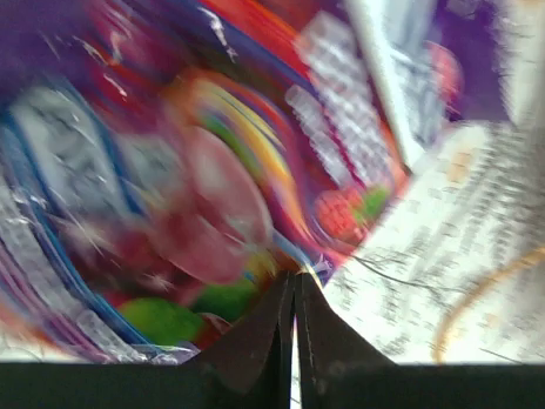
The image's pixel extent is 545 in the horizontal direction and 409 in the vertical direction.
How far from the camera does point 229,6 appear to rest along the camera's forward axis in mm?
125

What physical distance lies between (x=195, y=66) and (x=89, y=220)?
0.049 m

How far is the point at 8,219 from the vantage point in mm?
115

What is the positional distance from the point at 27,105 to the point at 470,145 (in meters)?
0.166

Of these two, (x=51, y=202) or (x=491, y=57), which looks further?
(x=491, y=57)

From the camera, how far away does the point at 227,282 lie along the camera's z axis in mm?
142

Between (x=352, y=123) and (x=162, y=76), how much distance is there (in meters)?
0.065

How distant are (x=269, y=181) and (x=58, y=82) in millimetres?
61

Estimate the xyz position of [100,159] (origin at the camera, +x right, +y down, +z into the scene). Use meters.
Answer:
(-0.044, -0.011, 0.120)

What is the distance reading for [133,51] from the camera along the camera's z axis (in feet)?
0.385

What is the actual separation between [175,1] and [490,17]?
125 mm

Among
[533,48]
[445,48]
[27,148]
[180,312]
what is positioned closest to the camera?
[27,148]

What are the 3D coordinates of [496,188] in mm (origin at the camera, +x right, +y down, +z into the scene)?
(108, -8, 214)

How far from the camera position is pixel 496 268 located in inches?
9.28

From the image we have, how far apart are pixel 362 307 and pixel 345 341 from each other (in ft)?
0.348

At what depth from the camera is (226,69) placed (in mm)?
129

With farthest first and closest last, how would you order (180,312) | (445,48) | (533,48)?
(533,48) > (445,48) > (180,312)

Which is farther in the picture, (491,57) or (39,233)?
(491,57)

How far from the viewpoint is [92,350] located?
0.132m

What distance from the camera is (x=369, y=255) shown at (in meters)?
0.183

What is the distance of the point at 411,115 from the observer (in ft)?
0.560

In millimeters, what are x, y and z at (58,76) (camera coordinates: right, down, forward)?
(-50, -30, 111)

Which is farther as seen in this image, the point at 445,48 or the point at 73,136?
the point at 445,48
